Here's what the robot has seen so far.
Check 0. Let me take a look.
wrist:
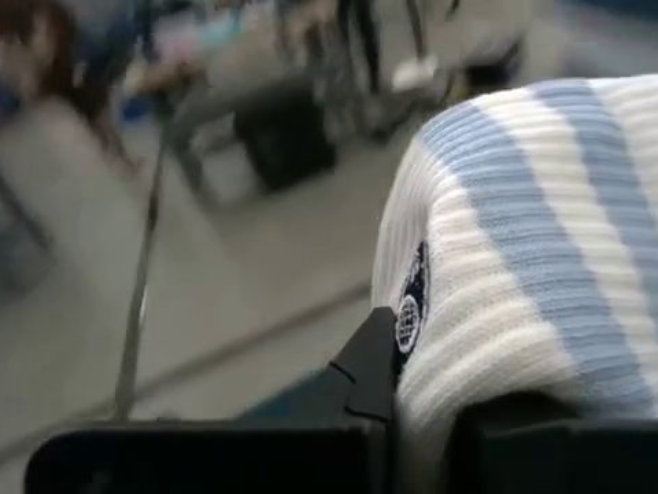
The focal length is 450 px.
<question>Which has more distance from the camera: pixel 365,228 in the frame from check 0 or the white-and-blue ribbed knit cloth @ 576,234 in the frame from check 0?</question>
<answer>pixel 365,228 in the frame from check 0</answer>
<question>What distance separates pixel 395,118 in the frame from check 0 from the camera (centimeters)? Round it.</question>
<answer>316 centimeters</answer>
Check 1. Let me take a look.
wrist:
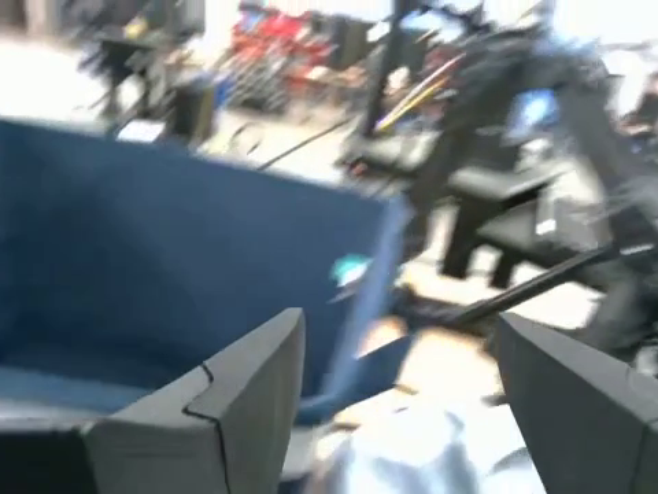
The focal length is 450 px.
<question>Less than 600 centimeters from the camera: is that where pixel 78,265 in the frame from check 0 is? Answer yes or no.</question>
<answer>yes</answer>
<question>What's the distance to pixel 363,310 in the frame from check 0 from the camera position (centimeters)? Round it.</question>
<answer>185 centimeters</answer>
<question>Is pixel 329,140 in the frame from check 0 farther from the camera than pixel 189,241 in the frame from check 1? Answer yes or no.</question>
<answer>yes</answer>
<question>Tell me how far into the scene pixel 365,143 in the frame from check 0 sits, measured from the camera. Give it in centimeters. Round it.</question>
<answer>312 centimeters</answer>
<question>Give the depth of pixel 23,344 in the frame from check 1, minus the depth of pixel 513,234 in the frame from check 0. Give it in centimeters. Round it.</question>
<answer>40 centimeters</answer>
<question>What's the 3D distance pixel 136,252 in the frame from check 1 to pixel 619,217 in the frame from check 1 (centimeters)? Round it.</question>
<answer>45 centimeters</answer>
